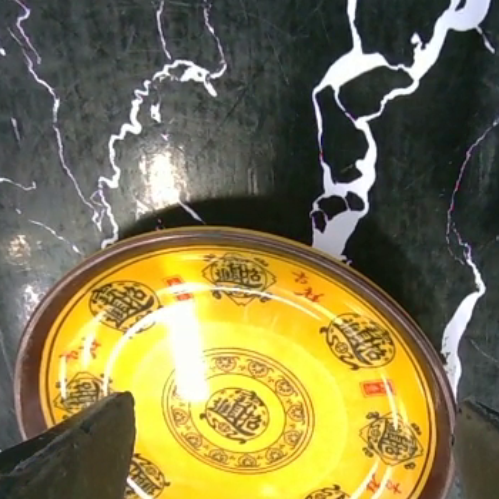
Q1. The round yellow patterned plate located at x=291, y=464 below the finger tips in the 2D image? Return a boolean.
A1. True

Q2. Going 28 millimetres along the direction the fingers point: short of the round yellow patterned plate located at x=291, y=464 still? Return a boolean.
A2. False

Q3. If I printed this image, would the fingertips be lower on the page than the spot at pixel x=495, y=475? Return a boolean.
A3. False

